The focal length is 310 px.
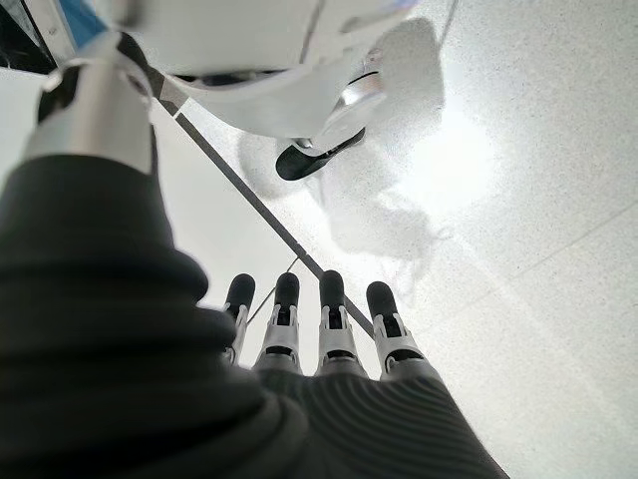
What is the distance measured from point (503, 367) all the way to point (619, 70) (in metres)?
0.56

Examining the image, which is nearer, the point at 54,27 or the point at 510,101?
the point at 54,27

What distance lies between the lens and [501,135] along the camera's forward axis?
1.828ft

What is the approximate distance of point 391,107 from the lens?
58.0cm

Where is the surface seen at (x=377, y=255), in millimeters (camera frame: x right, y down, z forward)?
(167, 72, 654)

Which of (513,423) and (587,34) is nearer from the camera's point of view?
(587,34)

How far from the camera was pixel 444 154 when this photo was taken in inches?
22.90

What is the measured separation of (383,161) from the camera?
60.6 cm

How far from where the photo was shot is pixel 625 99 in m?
0.51

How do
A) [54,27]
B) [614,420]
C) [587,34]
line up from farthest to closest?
[614,420] → [587,34] → [54,27]

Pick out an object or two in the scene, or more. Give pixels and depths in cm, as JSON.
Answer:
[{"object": "floor", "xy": [518, 200], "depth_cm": 57.6}]

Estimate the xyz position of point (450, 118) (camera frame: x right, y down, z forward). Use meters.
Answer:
(0.271, -0.183, 0.566)

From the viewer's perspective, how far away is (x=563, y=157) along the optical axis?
0.55 metres

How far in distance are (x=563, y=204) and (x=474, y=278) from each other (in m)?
0.20

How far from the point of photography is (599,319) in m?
0.60

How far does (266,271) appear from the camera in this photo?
490 millimetres

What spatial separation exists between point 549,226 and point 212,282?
1.945 feet

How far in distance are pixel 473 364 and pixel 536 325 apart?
145 millimetres
